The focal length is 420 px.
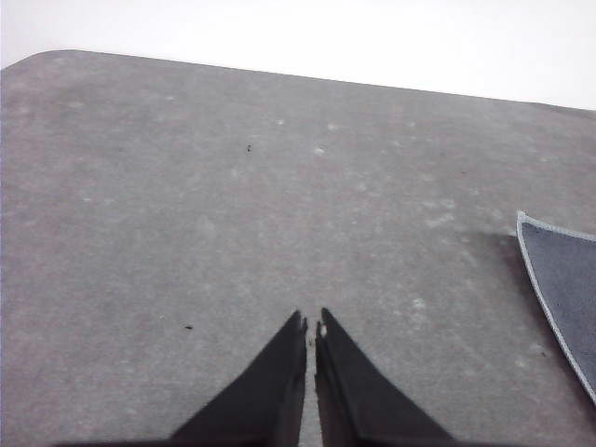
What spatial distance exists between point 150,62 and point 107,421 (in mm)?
602

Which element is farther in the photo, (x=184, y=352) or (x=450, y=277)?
(x=450, y=277)

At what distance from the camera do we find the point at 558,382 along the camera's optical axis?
0.255 metres

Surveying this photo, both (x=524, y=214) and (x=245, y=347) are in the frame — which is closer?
(x=245, y=347)

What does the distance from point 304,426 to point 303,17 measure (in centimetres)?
61.3

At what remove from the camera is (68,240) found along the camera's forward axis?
0.306 m

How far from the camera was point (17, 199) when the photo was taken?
1.107ft

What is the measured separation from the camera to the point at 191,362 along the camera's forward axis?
0.236 meters

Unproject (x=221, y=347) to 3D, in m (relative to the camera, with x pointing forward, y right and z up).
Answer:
(0.246, -0.052, -0.073)

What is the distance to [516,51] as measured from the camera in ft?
2.264

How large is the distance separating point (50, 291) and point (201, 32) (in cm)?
53.0

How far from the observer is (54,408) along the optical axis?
205 millimetres

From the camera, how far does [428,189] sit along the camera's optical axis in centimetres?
43.8

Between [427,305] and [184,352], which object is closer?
[184,352]

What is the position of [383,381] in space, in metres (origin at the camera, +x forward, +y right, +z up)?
(0.088, 0.015, -0.033)

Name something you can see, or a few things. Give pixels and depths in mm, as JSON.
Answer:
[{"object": "clothes", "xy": [568, 276], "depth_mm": 342}]

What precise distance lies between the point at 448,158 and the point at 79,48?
59.6 centimetres

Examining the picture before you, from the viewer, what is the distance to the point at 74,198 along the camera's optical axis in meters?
0.348
